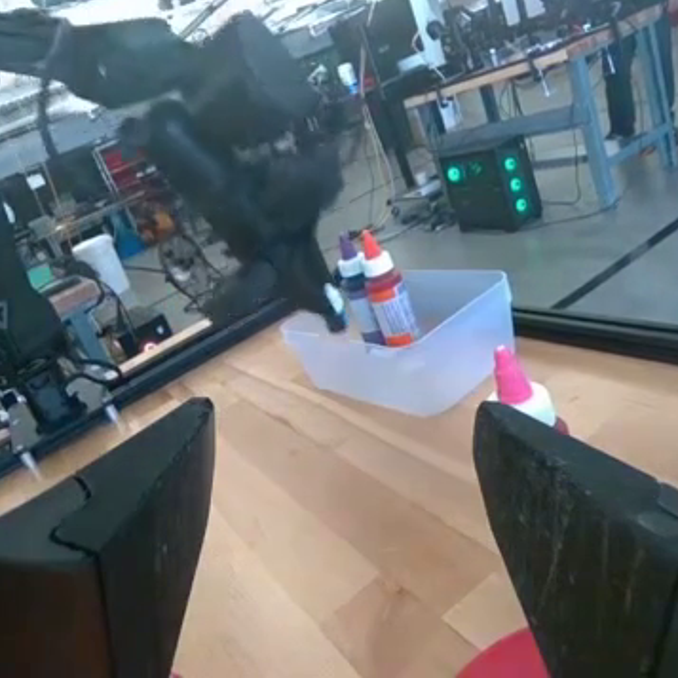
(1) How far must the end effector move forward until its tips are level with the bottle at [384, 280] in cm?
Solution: 38.6 cm
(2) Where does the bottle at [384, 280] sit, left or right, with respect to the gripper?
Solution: right
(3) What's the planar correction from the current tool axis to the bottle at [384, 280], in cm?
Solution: right by 6.7 cm, down by 8.0 cm
